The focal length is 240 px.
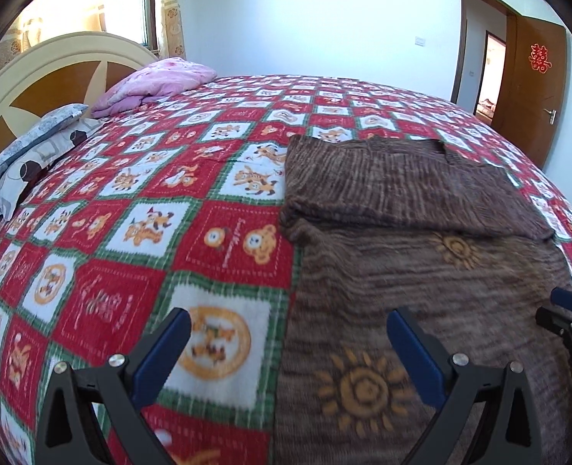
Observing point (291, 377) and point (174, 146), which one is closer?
point (291, 377)

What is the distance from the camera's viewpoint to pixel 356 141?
309 mm

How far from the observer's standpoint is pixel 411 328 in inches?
3.11

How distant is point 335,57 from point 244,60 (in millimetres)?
761

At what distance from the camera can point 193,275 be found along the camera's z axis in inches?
6.10

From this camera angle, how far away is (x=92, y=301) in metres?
0.13

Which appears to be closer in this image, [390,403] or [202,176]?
[390,403]

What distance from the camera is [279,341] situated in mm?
127

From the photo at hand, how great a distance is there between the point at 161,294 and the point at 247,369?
0.08 metres

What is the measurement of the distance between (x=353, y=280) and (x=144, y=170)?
30.0cm

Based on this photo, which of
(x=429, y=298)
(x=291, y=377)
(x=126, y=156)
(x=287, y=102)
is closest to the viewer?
(x=291, y=377)

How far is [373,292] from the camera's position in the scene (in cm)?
14.3

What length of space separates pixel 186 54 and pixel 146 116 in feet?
4.38

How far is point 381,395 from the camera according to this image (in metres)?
0.09

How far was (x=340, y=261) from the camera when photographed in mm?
157

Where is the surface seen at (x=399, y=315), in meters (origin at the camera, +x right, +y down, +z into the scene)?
(0.049, 0.035, 0.088)

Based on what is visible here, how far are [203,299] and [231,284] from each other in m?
0.02

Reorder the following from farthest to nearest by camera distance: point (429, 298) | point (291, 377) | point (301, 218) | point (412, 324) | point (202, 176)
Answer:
point (202, 176) → point (301, 218) → point (429, 298) → point (291, 377) → point (412, 324)

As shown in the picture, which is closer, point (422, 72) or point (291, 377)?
point (291, 377)

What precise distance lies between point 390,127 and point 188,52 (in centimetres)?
182.3

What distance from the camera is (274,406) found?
0.321 feet

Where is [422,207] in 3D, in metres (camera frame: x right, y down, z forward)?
(0.132, -0.026, 0.201)

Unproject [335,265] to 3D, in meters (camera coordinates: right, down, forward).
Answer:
(0.033, 0.022, 0.152)
